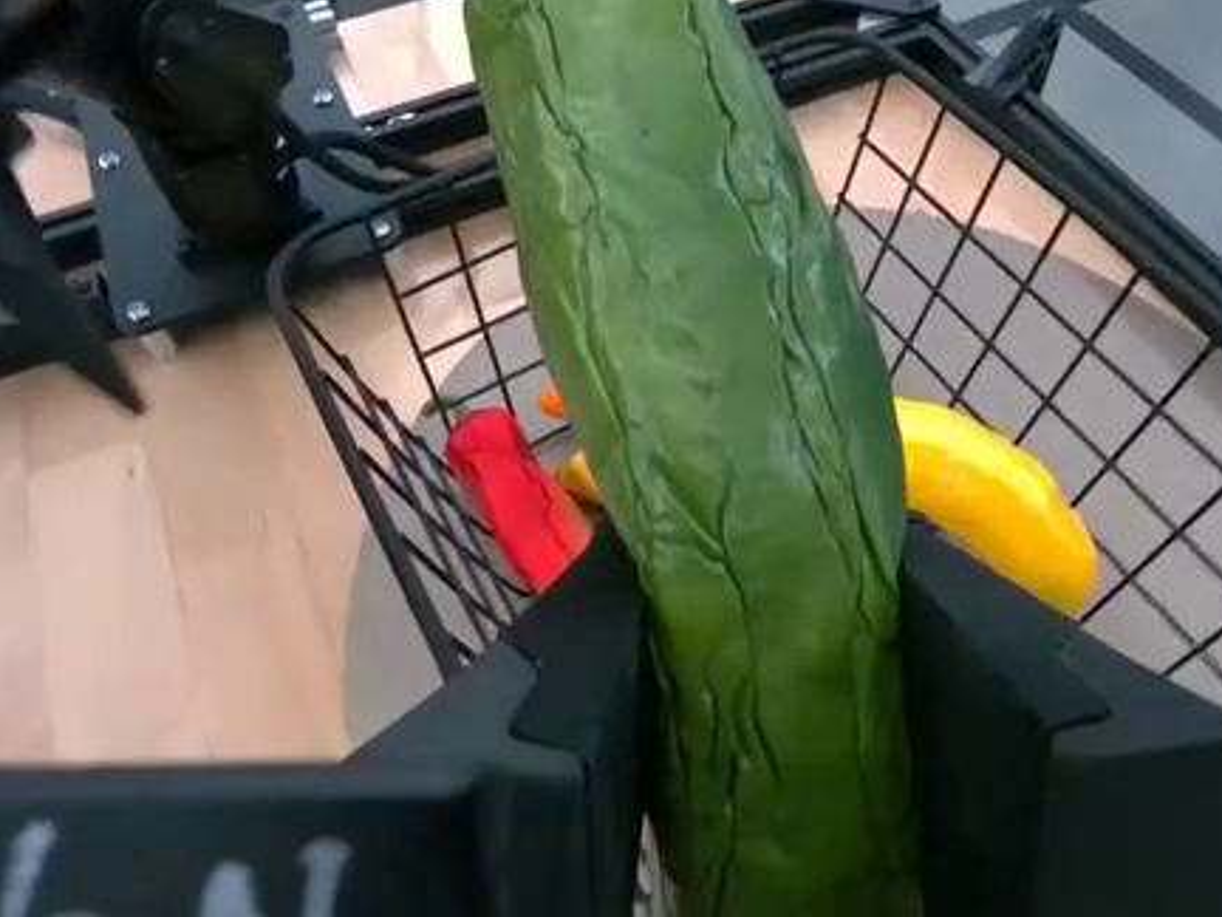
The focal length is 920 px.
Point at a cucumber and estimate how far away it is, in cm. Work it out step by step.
Position in the image: (685, 264)
Edge pixels: (578, 438), (883, 364)
Size in pixels = √((883 − 578)² + (438 − 364)²) = 314 px
Real size ≈ 3.2 cm
Depth = focal length × real size / size in pixels = 920 × 3.2 / 314 = 9.4 cm
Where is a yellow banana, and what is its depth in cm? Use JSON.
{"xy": [980, 482], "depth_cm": 28.3}
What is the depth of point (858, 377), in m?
0.090
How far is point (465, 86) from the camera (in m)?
0.491
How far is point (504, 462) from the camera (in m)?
0.327
